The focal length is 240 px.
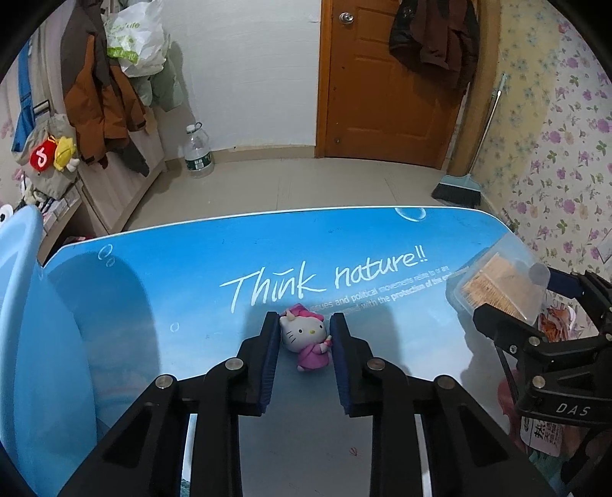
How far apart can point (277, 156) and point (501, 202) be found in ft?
4.520

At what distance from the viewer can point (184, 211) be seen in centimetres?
106.9

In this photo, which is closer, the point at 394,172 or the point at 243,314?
the point at 243,314

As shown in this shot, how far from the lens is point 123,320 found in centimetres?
12.8

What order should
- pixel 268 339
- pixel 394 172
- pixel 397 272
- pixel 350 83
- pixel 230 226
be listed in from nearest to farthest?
pixel 268 339, pixel 397 272, pixel 230 226, pixel 350 83, pixel 394 172

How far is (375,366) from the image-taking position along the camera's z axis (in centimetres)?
7.0

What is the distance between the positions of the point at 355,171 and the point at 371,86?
0.534 m

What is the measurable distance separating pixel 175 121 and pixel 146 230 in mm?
1385

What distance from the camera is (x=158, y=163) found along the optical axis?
1.202 meters

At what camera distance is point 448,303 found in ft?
0.475

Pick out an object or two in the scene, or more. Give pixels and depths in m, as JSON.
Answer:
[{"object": "blue table", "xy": [191, 275], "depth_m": 0.157}, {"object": "cat figurine", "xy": [306, 340], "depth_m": 0.109}]

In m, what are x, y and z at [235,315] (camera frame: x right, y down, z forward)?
(-0.044, 0.035, 0.138)

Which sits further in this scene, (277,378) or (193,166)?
(193,166)

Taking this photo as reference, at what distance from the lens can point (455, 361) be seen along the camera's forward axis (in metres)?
0.116

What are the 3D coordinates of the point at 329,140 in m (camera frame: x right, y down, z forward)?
(0.149, -0.719, 1.301)

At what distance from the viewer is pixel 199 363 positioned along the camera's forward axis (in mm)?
117

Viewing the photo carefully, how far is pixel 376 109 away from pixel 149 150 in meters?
1.357

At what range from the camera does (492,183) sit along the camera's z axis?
3.282 feet
